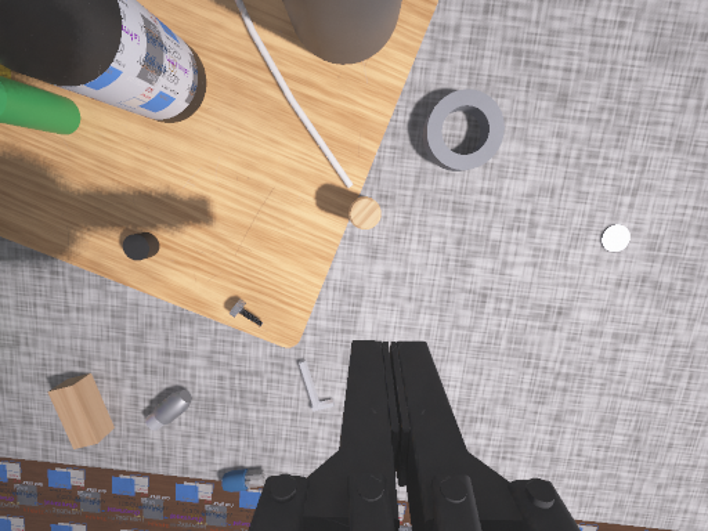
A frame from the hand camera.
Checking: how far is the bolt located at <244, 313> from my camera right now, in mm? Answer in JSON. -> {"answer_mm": 292}
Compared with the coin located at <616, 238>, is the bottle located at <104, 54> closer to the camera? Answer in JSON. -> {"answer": true}
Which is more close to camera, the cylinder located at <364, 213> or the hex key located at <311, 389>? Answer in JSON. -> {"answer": "cylinder"}
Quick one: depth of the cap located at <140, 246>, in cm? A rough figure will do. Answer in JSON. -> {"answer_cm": 28}
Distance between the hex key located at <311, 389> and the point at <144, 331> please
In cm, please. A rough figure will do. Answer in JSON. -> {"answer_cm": 14}
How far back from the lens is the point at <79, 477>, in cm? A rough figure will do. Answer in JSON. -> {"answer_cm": 112}
